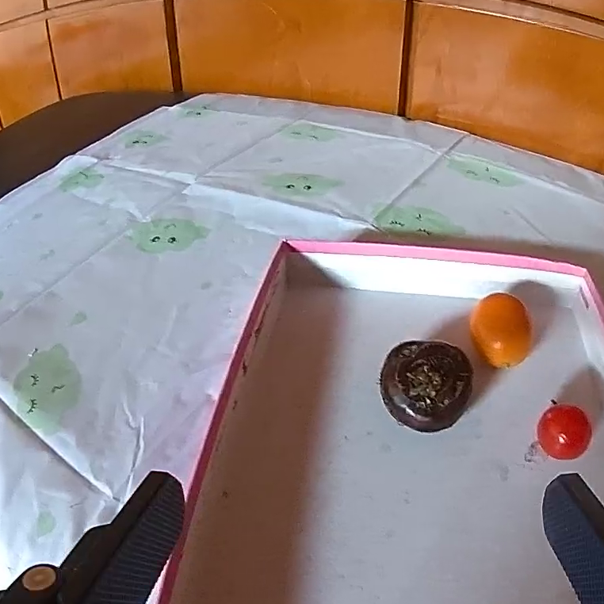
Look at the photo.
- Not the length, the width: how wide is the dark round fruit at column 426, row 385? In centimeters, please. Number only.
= 4.2
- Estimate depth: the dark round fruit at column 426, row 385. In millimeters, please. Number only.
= 210
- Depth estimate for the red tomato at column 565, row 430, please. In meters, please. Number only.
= 0.198
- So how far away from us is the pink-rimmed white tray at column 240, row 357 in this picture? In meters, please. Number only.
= 0.217
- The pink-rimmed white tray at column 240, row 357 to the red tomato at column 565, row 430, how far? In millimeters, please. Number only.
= 149
